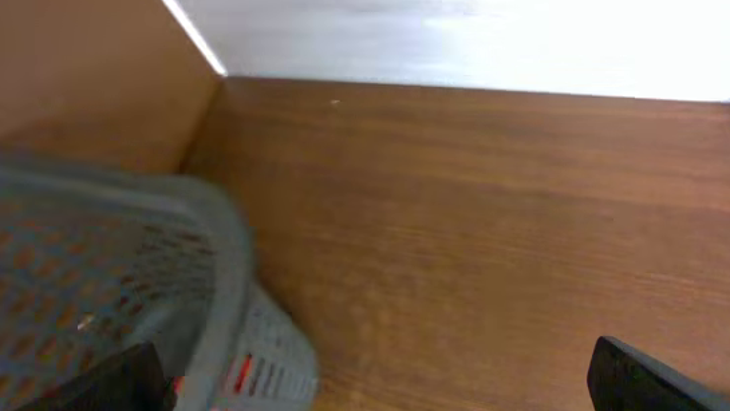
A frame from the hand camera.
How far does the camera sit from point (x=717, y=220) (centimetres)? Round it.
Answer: 44 centimetres, roughly.
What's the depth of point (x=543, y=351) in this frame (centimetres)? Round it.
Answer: I'd estimate 42 centimetres.
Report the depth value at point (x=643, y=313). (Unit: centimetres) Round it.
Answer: Approximately 42 centimetres.
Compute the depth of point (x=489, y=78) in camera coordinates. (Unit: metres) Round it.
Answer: 0.59 metres.
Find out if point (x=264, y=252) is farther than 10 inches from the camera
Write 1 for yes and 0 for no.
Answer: 1
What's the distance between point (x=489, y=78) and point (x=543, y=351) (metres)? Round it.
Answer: About 0.36 metres.
